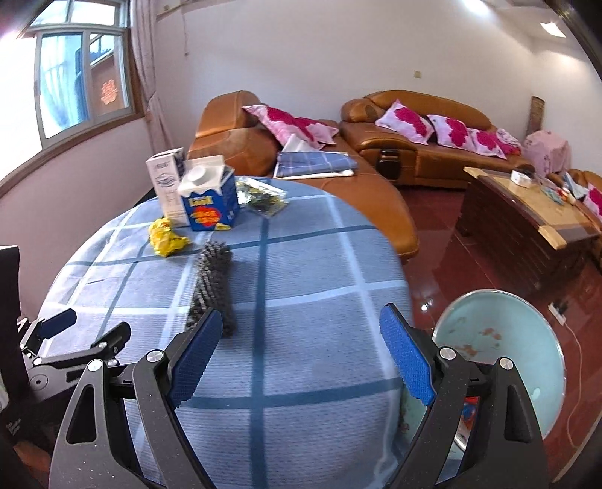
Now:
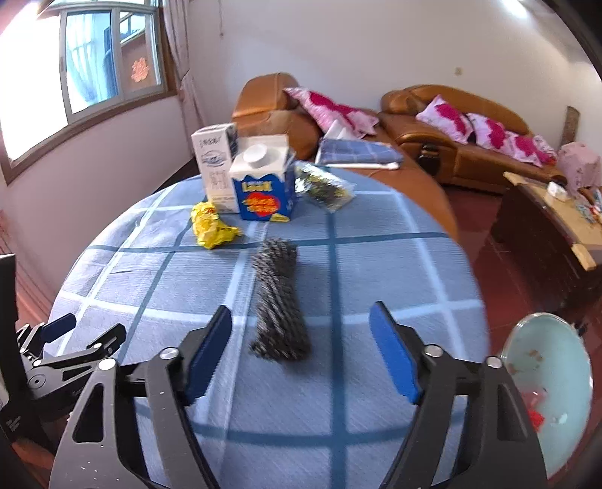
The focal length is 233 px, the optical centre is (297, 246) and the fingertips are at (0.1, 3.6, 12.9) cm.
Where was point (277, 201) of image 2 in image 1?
[219, 212]
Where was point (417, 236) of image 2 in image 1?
[341, 230]
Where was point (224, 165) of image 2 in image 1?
[174, 185]
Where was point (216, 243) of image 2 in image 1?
[169, 251]
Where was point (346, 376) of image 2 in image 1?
[266, 349]
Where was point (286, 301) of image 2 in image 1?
[215, 289]
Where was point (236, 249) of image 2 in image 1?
[186, 255]
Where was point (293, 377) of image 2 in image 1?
[222, 351]
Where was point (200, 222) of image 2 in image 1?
[155, 234]
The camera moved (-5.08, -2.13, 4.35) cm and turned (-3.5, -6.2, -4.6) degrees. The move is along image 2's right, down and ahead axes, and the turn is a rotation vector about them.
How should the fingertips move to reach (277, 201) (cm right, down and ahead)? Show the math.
In image 1: (219, 212)
Lens distortion: too large to triangulate
Depth ≈ 29.8 cm
Right of the camera ≈ -2.6 cm
Down from the camera ≈ -6.0 cm
Offset = (right, down, depth) - fingertips = (-2.6, -6.0, 29.8) - (0.1, 3.6, 12.9) = (-2.7, -9.6, 16.9) cm
Between the fingers? no
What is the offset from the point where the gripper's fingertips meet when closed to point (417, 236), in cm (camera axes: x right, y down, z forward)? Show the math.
In image 1: (341, 230)
Lens distortion: too large to triangulate
Depth ≈ 25.9 cm
Right of the camera ≈ 14.7 cm
Down from the camera ≈ -1.3 cm
Offset = (right, down, depth) - fingertips = (14.7, -1.3, 25.9) - (0.1, 3.6, 12.9) = (14.6, -4.9, 13.0) cm
Between the fingers? no
